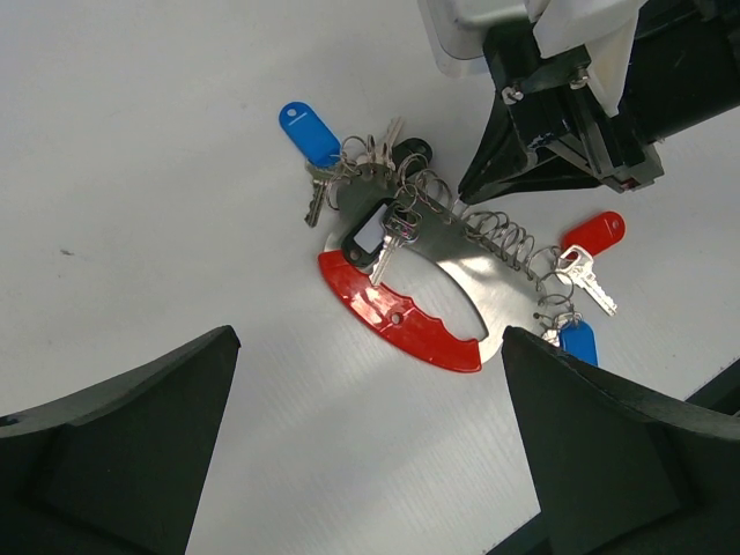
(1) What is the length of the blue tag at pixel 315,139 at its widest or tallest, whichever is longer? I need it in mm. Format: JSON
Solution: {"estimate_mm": 49}
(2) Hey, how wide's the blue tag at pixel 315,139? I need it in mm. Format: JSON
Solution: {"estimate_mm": 22}
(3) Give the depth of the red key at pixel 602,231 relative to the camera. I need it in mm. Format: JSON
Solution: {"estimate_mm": 291}
